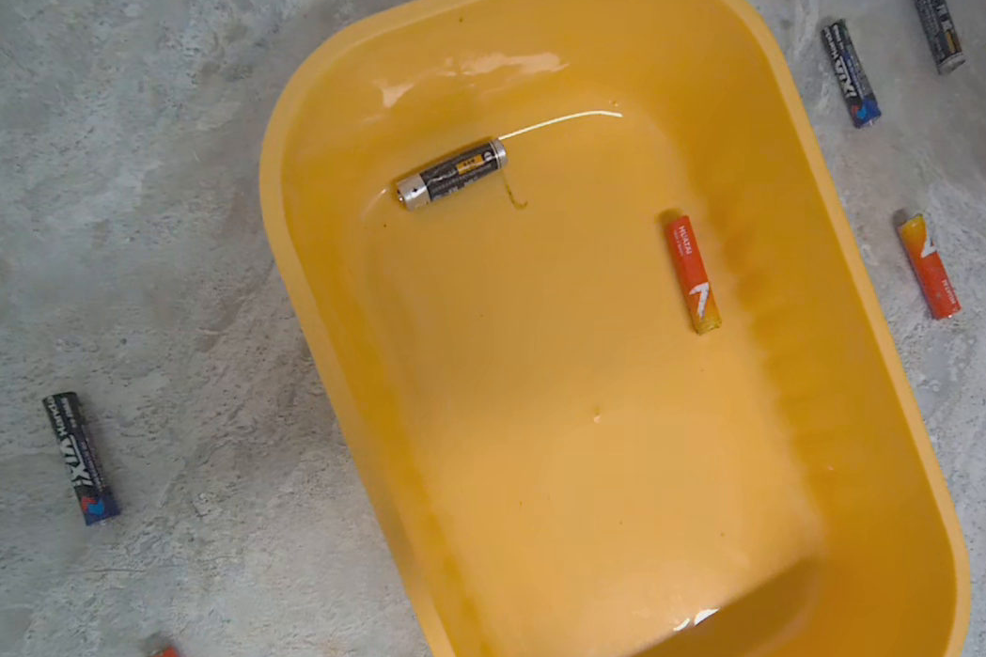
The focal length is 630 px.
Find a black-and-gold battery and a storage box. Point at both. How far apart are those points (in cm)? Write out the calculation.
Black-and-gold battery: at (452, 173), depth ≈ 22.9 cm
Storage box: at (931, 508), depth ≈ 20.7 cm
Difference in the image plane ≈ 19.6 cm
Depth difference = 22.9 - 20.7 = 2.2 cm
Distance = √(difference in the image plane² + depth difference²) = √(19.6² + 2.2²) = 19.7 cm
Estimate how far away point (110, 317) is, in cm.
21.5
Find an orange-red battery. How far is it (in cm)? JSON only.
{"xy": [696, 273], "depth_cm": 24.7}
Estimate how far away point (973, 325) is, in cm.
28.1
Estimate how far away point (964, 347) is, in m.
0.28
